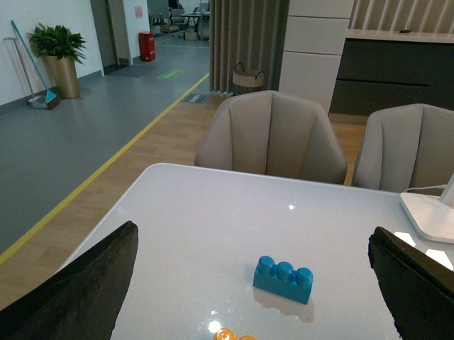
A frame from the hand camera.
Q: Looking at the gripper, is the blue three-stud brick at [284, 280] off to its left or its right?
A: Right for the blue three-stud brick at [284, 280].
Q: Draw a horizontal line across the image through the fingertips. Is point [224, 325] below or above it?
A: Point [224, 325] appears below the fingertips in the image.
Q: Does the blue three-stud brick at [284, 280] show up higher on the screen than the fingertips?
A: No.
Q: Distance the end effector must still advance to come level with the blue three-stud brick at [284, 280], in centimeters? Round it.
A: 23 cm more.
